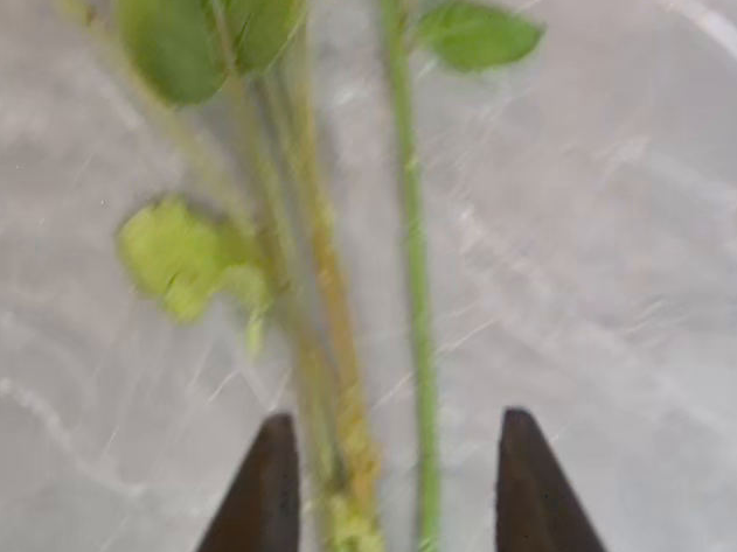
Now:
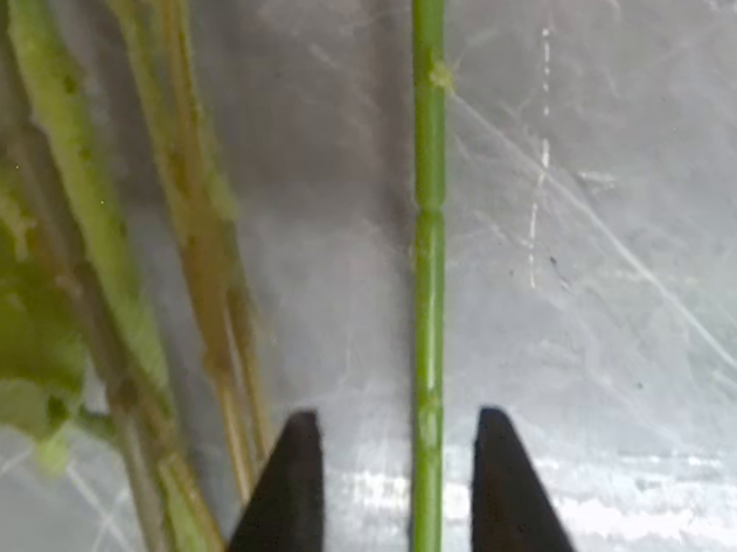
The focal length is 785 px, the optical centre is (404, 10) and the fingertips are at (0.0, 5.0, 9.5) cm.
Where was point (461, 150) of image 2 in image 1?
[430, 207]
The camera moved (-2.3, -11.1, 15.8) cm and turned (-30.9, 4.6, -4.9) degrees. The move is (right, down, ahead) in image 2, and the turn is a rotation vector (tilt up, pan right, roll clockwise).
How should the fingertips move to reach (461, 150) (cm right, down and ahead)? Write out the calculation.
Same point in image 1: (430, 207)
Lens distortion: small
Without the rotation = (430, 207) rotated by (30.9, -4.6, 4.9) degrees = (367, -228)
Disparity in y = -228 − 150 = -378 px
Pixels from centre = -228 − 10 = -238 px
Depth = (focal length × move down − pixels from centre × move ahead) ÷ disparity = (785 × (-11.1) − (-238) × 15.8) ÷ (-378) = (-8713.5 − (-3760.4)) ÷ (-378) = -4953.1 ÷ (-378) = 13.1 cm
Right of the camera = (x − centre x) × depth ÷ focal length = (461 − 404) × 13.1 ÷ 785 = 1.0 cm
Down from the camera = (y − centre y) × depth ÷ focal length = (150 − 10) × 13.1 ÷ 785 = 2.3 cm
Offset = (right, down, depth) − fingertips = (1.0, 2.3, 13.1) − (0.0, 5.0, 9.5) = (1.0, -2.7, 3.6) cm
Between the fingers? no
